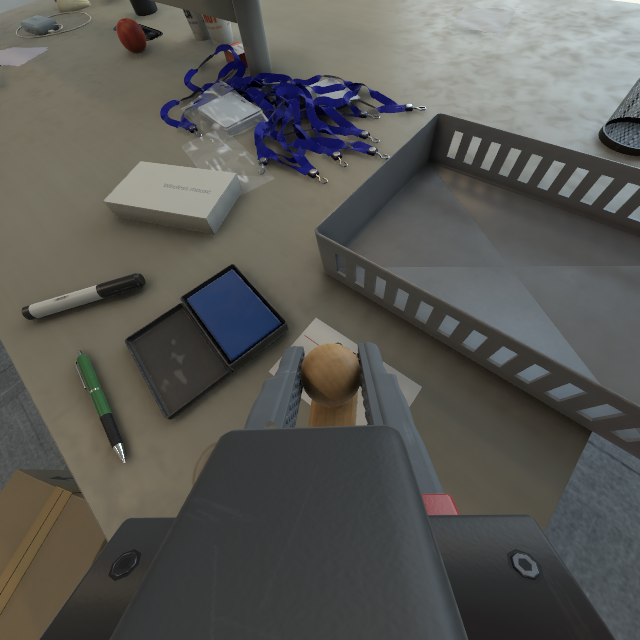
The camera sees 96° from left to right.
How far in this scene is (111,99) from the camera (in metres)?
0.613

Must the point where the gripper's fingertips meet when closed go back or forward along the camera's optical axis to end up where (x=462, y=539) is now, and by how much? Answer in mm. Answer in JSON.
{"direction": "back", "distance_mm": 117}

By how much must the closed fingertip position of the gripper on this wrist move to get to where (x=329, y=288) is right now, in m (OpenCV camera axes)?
(0.004, -0.058, 0.160)

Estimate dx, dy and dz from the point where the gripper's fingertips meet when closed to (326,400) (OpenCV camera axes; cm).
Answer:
(-0.4, 1.6, -3.1)

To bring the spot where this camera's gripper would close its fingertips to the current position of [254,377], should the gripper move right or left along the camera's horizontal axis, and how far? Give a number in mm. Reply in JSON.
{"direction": "left", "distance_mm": 72}

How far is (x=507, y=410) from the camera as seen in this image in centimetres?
24.9

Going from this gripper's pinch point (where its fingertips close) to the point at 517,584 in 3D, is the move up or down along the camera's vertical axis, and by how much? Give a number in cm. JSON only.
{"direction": "down", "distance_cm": 1.8}

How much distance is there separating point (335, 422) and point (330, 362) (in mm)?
63

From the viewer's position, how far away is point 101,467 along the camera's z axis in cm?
25.5

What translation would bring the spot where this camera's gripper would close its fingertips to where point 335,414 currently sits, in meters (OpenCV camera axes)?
(0.003, 0.038, 0.014)

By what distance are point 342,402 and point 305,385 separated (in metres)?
0.020

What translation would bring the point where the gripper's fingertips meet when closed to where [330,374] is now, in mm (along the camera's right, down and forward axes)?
(-2, 3, -34)

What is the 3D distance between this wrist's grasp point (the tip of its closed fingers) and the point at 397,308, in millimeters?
145

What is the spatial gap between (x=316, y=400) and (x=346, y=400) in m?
0.015

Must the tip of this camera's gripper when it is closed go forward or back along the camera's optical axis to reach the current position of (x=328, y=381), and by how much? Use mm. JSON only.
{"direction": "back", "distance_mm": 34}

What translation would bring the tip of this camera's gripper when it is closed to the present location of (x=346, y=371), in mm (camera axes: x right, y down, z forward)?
(6, 2, -32)

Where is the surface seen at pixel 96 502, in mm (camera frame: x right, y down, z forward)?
(-190, 155, 242)

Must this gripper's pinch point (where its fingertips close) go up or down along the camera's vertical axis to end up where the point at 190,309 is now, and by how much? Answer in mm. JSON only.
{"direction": "up", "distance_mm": 34}

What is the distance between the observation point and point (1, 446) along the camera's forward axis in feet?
3.376

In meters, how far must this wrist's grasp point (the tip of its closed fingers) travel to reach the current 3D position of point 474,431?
0.164
